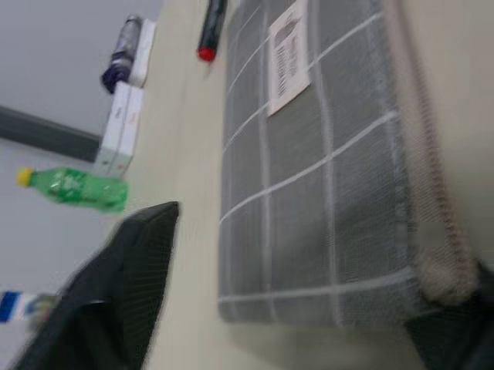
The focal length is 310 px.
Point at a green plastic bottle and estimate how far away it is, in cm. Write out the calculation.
Pixel: (72, 186)
Edge pixels: (68, 203), (75, 169)
Apparent size = sqrt((75 - 68)**2 + (203 - 169)**2) = 35 px
Actual size ~ 5.7 cm
Depth = focal length * actual size / apparent size = 310 * 5.7 / 35 = 50.5 cm
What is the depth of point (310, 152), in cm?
11.8
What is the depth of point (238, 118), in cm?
18.6
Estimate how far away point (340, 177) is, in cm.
9.9
